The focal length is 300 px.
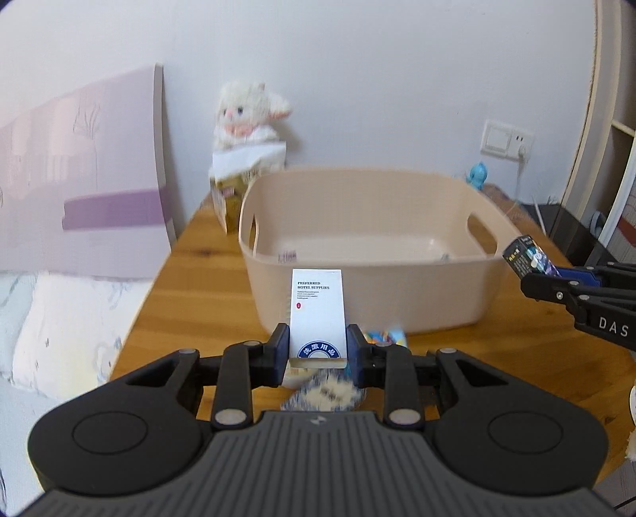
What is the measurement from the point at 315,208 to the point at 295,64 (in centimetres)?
37.6

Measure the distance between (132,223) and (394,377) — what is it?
751 millimetres

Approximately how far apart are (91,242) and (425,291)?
84.1 cm

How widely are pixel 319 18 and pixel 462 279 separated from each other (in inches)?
23.25

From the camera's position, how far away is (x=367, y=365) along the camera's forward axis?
0.330 ft

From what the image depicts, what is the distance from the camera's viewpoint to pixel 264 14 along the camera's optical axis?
464 mm

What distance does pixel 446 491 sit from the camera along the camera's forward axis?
36mm

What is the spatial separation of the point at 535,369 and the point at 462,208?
246mm

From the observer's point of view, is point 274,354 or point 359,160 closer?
point 274,354

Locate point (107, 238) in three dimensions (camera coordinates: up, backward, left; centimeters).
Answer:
(5.9, -65.0, 56.9)

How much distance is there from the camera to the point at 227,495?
0.037m

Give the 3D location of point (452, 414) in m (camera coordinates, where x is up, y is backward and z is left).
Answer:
(-0.036, -0.057, -0.031)

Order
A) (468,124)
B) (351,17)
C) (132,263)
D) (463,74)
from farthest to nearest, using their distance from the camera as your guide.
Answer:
(132,263), (468,124), (463,74), (351,17)

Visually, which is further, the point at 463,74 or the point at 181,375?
the point at 463,74

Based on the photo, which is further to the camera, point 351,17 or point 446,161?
point 446,161

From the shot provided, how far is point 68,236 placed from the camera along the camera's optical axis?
2.100 ft

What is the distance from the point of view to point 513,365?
10.94 inches

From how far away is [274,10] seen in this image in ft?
1.507

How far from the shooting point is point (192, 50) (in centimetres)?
49.9

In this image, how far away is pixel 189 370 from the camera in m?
0.081

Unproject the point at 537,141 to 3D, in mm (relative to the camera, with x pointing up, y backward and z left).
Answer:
(339, -629, -624)

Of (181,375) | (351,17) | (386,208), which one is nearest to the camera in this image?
(181,375)

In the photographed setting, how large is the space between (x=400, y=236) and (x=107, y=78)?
74.9cm
